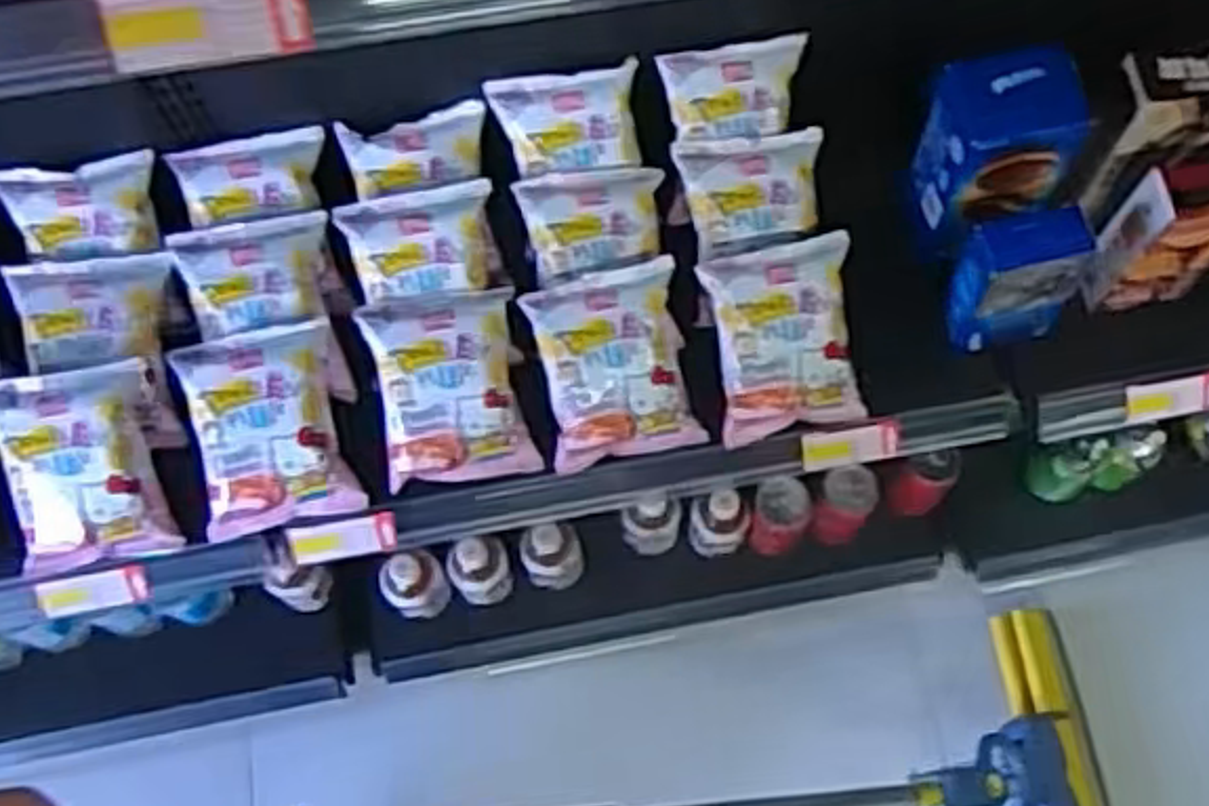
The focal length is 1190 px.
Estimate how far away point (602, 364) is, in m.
1.01
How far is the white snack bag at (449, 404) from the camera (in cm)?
104.2
